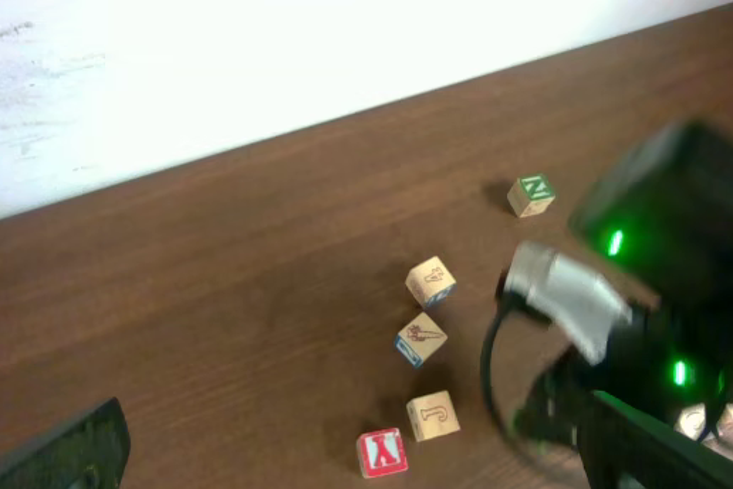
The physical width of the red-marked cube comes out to 32 mm.
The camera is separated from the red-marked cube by 338 mm.
